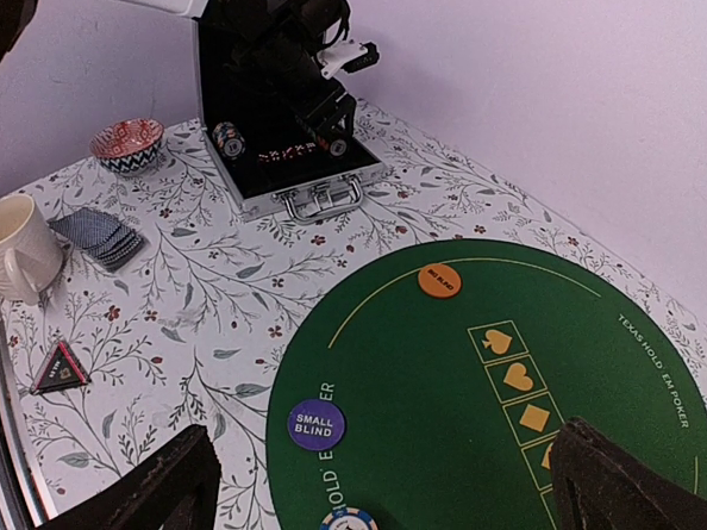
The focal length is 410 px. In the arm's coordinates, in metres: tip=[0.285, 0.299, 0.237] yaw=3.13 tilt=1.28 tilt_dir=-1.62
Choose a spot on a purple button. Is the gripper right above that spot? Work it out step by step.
Purple button: pixel (314, 422)
Where the gripper would land: below the image
Error right in the image ≈ -0.027 m
Error up in the image ≈ 0.098 m
Image right, in the arm's axes = (cos(yaw), sin(yaw)) = (cos(3.13), sin(3.13)) = (-1.000, 0.012)
Image up, in the arm's axes = (-sin(yaw), cos(yaw)) = (-0.012, -1.000)
Move = error right × image right + error up × image up = -0.027 × (-1.000, 0.012) + 0.098 × (-0.012, -1.000) = (0.026, -0.098) m
Goal = tip + move = (0.285, 0.299) + (0.026, -0.098) = (0.311, 0.201) m
Distance to move = √(0.026² + (-0.098)²) = 0.101 m
Lined up (within 0.02 m)? 0.101 ≥ 0.02, so no
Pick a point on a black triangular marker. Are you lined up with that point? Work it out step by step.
Black triangular marker: pixel (61, 369)
Where the gripper would land: below the image
Error right in the image ≈ -0.279 m
Error up in the image ≈ 0.104 m
Image right, in the arm's axes = (cos(yaw), sin(yaw)) = (cos(3.13), sin(3.13)) = (-1.000, 0.012)
Image up, in the arm's axes = (-sin(yaw), cos(yaw)) = (-0.012, -1.000)
Move = error right × image right + error up × image up = -0.279 × (-1.000, 0.012) + 0.104 × (-0.012, -1.000) = (0.278, -0.107) m
Goal = tip + move = (0.285, 0.299) + (0.278, -0.107) = (0.563, 0.192) m
Distance to move = √(0.278² + (-0.107)²) = 0.298 m
Lined up (within 0.02 m)? 0.298 ≥ 0.02, so no
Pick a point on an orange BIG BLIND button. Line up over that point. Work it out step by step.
Orange BIG BLIND button: pixel (439, 280)
Where the gripper would land: below the image
Error right in the image ≈ 0.095 m
Error up in the image ≈ 0.268 m
Image right, in the arm's axes = (cos(yaw), sin(yaw)) = (cos(3.13), sin(3.13)) = (-1.000, 0.012)
Image up, in the arm's axes = (-sin(yaw), cos(yaw)) = (-0.012, -1.000)
Move = error right × image right + error up × image up = 0.095 × (-1.000, 0.012) + 0.268 × (-0.012, -1.000) = (-0.098, -0.267) m
Goal = tip + move = (0.285, 0.299) + (-0.098, -0.267) = (0.187, 0.032) m
Distance to move = √((-0.098)² + (-0.267)²) = 0.284 m
Lined up already (within 0.02 m)? 0.284 ≥ 0.02, so no
